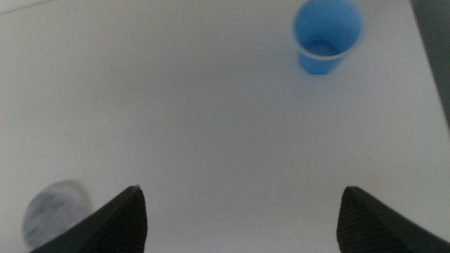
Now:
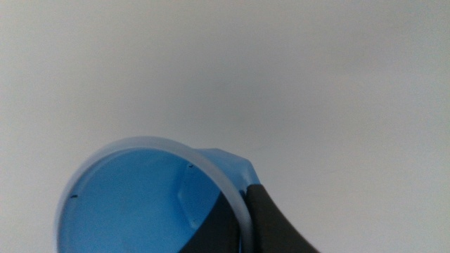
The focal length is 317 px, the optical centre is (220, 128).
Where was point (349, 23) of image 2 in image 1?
[184, 21]
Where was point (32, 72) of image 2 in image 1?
out of view
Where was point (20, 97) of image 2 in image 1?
out of view
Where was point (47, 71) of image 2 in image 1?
out of view
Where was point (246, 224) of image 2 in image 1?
on the gripper
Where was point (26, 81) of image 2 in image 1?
out of view
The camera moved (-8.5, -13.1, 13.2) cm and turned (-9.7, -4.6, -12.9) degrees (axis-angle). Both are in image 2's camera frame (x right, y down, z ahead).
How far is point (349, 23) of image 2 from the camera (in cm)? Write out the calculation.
In image 1: (184, 21)
Lens distortion: small
Without the rotation = (184, 21) rotated by (9.7, 4.6, 12.9) degrees = (241, -45)
Disparity in x = 241 − 349 = -108 px
Pixels from centre = 241 − 220 = 21 px
Depth = (focal length × move right − pixels from centre × move ahead) / disparity = (317 × (-8.5) − 21 × 13.2) / (-108) = (-2694.5 − 277.2) / (-108) = -2971.7 / (-108) = 27.5 cm
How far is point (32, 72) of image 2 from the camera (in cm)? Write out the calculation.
In image 1: out of view, so can't triangulate
Depth ≈ 34.9 cm
